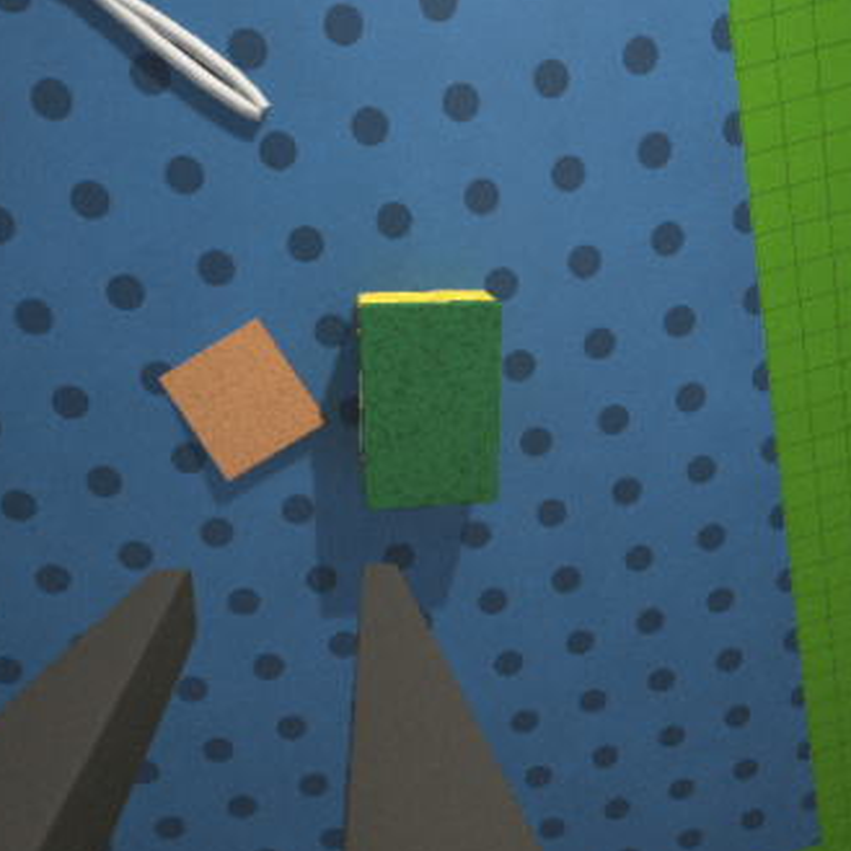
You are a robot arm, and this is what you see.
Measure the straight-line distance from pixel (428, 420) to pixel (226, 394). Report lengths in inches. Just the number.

3.7

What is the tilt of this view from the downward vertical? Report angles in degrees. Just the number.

21

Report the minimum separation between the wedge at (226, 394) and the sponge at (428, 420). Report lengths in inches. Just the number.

0.7

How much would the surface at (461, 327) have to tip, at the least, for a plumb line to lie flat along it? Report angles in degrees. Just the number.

90

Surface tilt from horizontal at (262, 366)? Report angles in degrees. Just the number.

8

